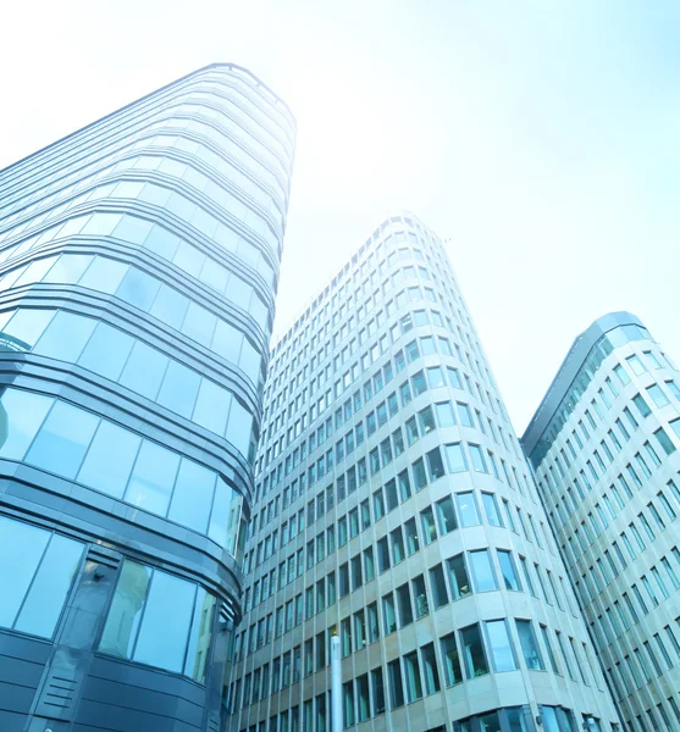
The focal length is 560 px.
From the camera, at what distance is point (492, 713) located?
86.6 ft

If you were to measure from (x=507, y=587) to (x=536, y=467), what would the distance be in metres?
47.9

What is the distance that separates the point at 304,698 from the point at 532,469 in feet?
158

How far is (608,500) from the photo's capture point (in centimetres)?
5762

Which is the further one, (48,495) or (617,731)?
(617,731)

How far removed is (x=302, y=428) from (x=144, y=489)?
4022 cm

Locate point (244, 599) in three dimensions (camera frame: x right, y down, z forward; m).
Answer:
(-9.17, 22.52, 54.34)

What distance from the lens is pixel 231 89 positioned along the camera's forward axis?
170 feet

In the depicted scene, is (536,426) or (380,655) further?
(536,426)

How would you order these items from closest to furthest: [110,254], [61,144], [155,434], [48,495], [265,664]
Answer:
[48,495] < [155,434] < [110,254] < [265,664] < [61,144]

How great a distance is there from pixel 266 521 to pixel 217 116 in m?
37.9

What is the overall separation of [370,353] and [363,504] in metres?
15.7

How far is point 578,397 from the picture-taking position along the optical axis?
66.3 metres

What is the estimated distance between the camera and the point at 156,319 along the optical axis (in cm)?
2567

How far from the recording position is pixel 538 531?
38.1m

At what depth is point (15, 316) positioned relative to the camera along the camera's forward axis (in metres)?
22.4

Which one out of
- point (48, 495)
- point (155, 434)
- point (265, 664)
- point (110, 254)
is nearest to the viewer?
point (48, 495)

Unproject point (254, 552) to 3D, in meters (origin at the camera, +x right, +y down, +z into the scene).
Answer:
(-8.62, 18.78, 56.91)

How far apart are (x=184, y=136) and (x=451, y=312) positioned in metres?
28.1

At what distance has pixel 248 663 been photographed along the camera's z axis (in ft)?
158

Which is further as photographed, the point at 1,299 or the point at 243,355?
the point at 243,355

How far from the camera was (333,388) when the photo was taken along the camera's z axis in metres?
57.7

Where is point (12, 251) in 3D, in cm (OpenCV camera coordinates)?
(-1764, -615, 3042)
